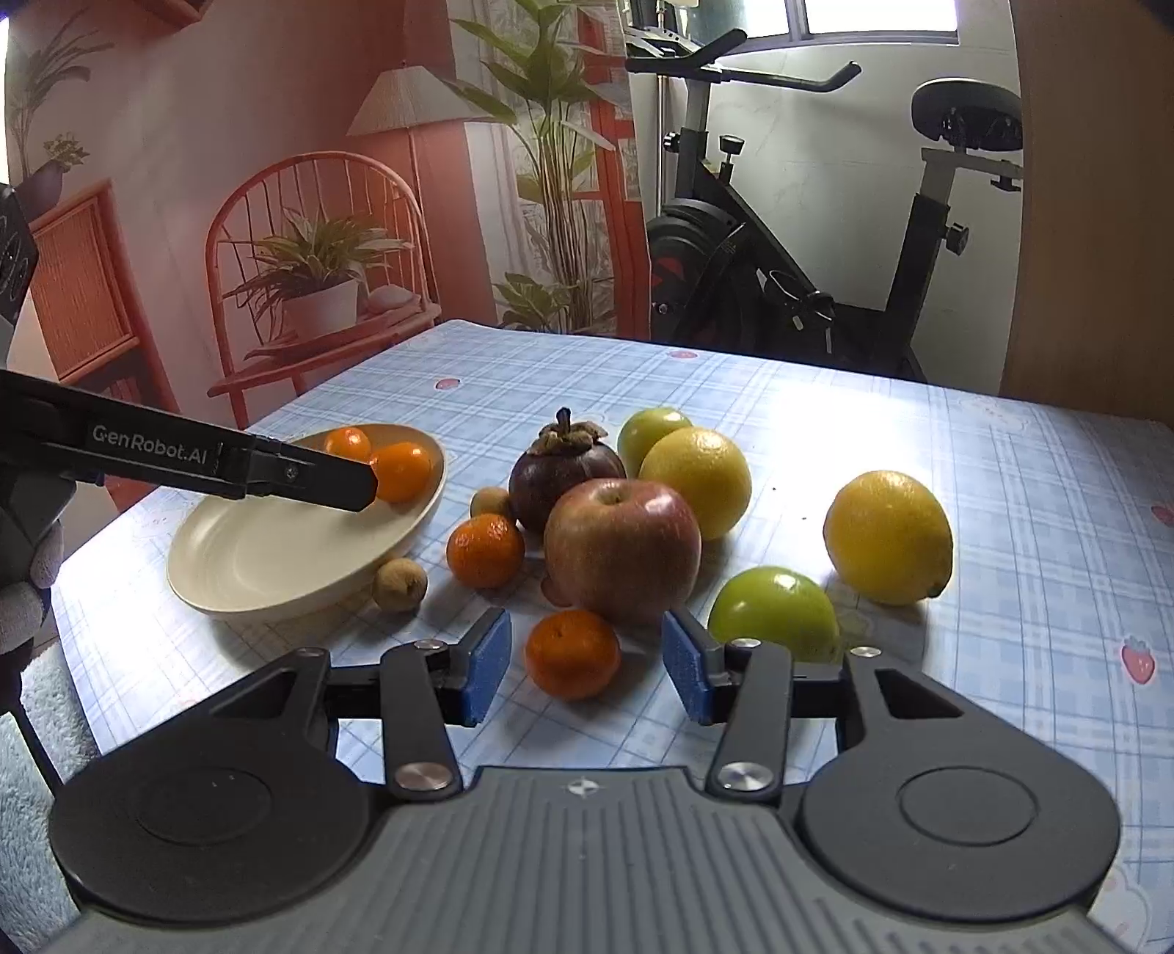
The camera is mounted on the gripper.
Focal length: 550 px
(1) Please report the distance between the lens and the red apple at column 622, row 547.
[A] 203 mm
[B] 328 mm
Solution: A
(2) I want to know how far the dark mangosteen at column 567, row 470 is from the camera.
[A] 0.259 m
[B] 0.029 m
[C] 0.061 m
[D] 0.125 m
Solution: A
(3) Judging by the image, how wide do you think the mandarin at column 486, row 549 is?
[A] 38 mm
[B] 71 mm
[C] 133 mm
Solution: A
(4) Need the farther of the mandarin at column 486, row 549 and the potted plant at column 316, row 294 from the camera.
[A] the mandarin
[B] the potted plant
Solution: B
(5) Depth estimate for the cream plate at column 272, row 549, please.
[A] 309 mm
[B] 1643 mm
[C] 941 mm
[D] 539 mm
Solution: A
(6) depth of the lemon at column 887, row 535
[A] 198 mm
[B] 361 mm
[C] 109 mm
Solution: A
